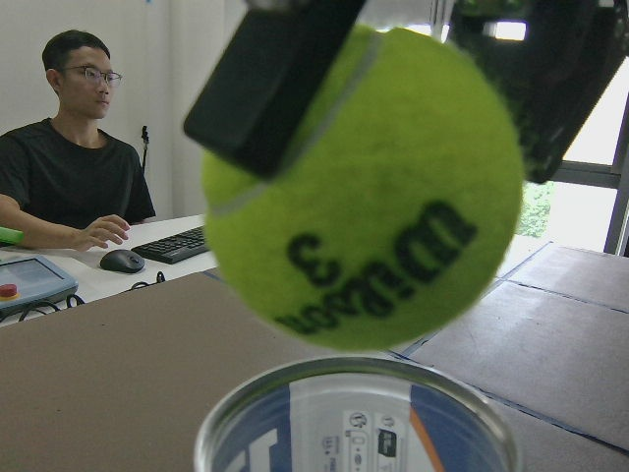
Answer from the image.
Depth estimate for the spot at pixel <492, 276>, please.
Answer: 16.8 cm
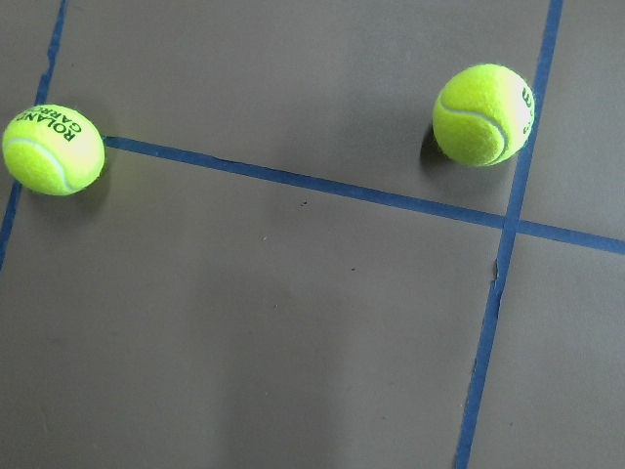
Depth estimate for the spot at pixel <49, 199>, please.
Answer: 38.0 cm
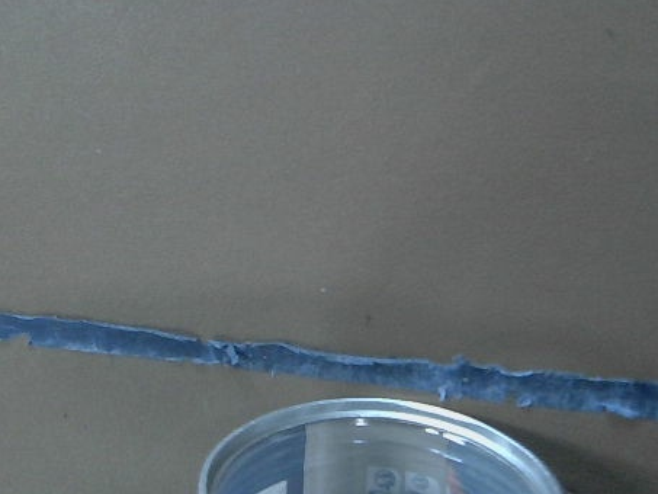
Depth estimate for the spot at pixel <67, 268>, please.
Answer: 19.3 cm
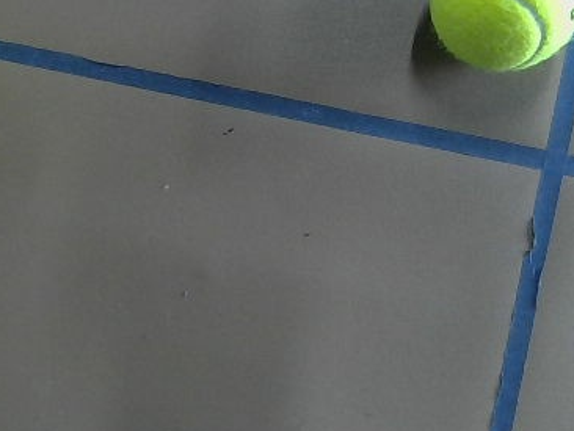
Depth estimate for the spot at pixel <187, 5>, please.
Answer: 36.4 cm
